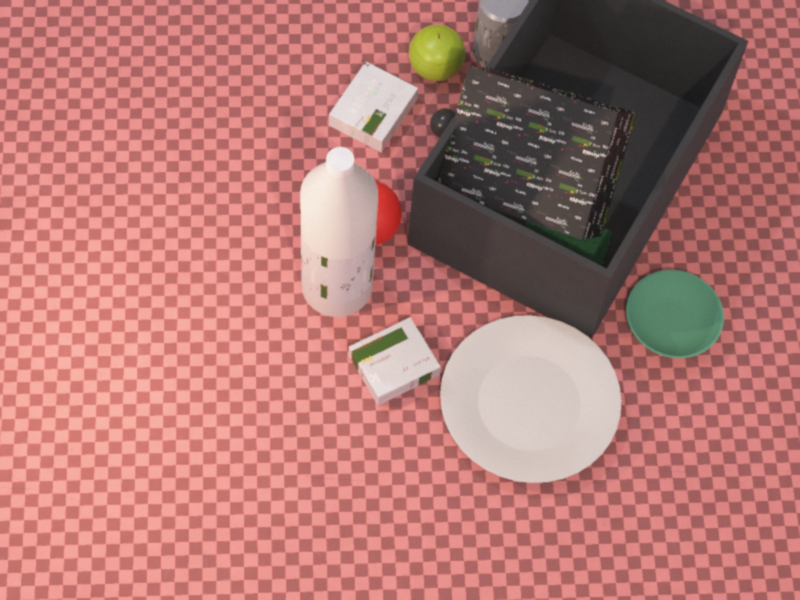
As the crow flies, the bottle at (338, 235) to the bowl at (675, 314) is 0.5m.
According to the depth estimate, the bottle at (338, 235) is 2.2m from the camera.
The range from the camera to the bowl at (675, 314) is 2.4m.
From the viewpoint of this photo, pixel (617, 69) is 2.5m away.
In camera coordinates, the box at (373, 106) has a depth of 2.5m.
